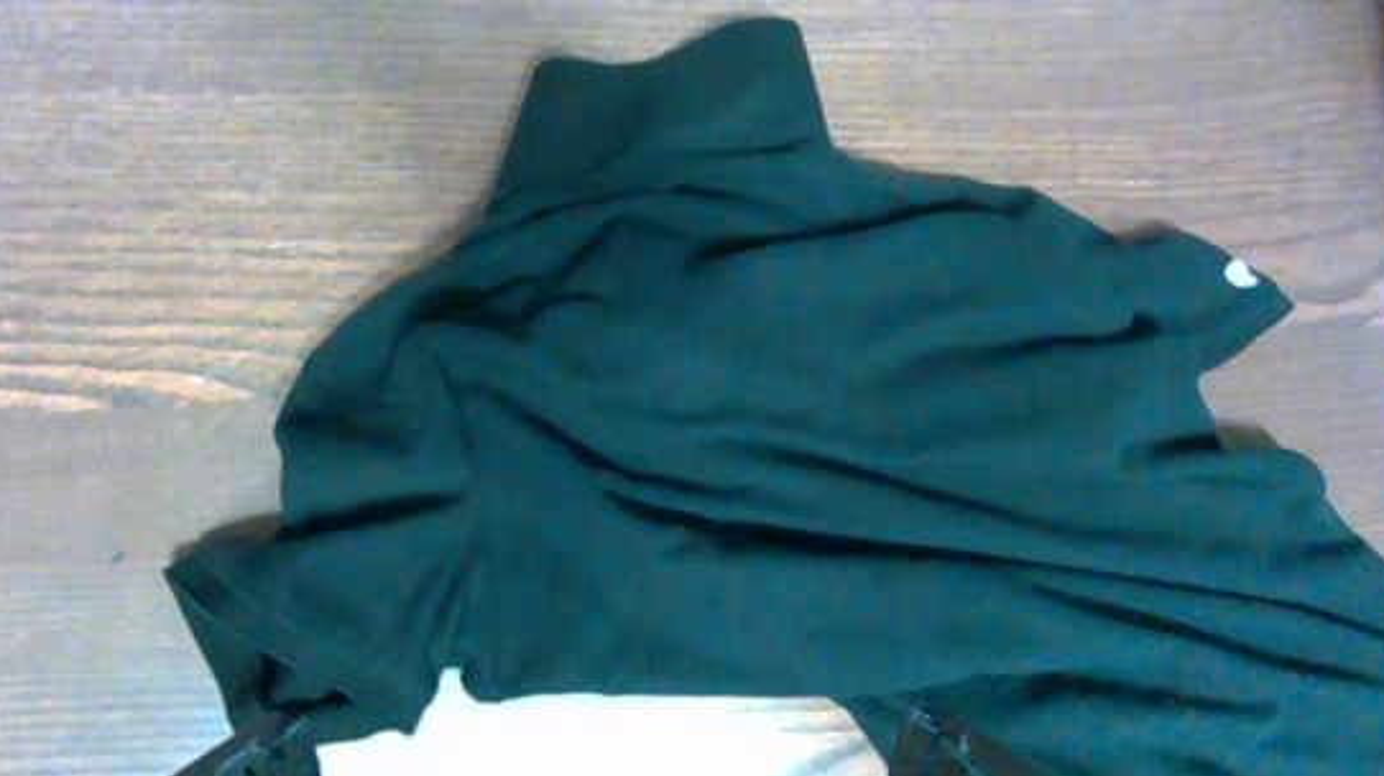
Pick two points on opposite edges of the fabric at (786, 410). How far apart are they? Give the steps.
Real size ≈ 50.6 cm
Opposite edges: (317, 352), (1321, 477)
Size in the image = √((1321 − 317)² + (477 − 352)²) = 1012 px
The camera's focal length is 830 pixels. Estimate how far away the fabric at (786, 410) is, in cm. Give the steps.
Distance = focal length × real size ÷ size in the image = 830 × 50.6 ÷ 1012 = 41.5 cm
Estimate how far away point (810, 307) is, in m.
0.388
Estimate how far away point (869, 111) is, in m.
0.423
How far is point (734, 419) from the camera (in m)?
0.382
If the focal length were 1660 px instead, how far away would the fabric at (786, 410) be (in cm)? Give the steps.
Distance = focal length × real size ÷ size in the image = 1660 × 50.6 ÷ 1012 = 83.0 cm
